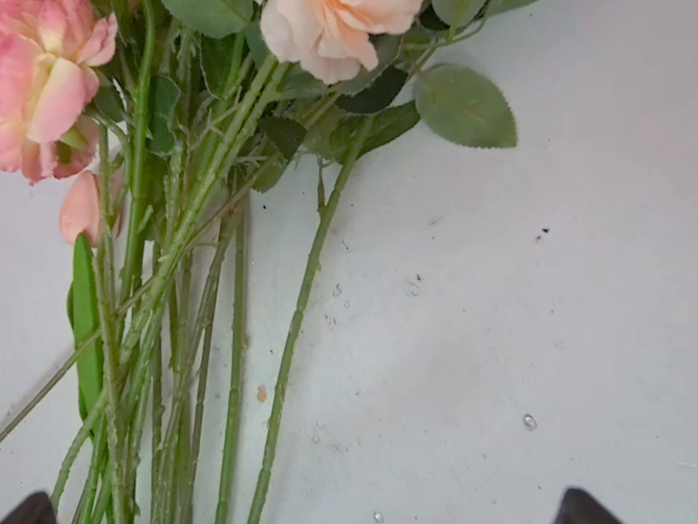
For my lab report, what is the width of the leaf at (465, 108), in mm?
Approx. 42 mm.
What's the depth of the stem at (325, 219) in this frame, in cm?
Approx. 26.3 cm.
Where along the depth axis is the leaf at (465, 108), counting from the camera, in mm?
Approx. 261 mm.
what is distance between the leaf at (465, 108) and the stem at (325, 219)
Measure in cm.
Approx. 8.5 cm.
